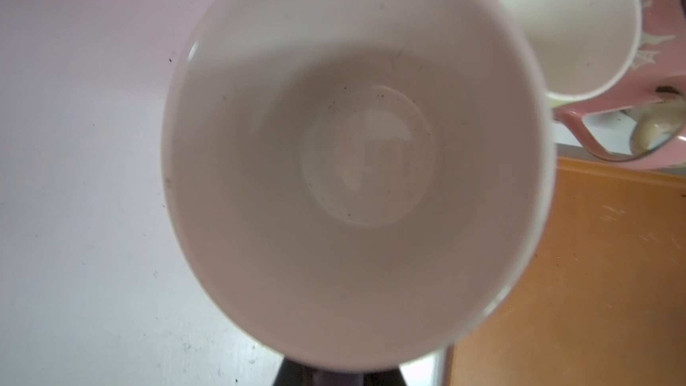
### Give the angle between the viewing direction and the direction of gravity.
7°

